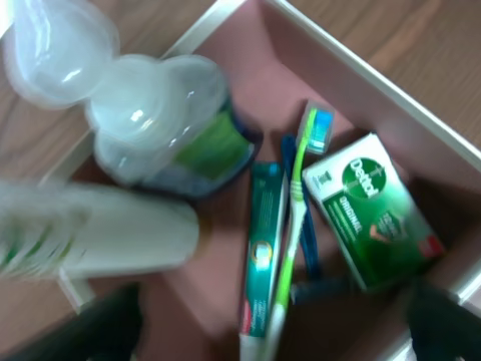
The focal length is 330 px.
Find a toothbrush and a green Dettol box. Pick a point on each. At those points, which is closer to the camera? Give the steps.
Toothbrush: at (317, 123), depth ≈ 23.0 cm
Green Dettol box: at (390, 244), depth ≈ 19.9 cm
Compare the depths: 19.9 < 23.0
Closer to the camera: green Dettol box
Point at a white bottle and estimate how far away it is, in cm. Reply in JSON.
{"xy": [176, 145], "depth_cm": 16.0}
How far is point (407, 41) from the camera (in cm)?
24.9
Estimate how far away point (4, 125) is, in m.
0.32
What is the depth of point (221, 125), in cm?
17.9
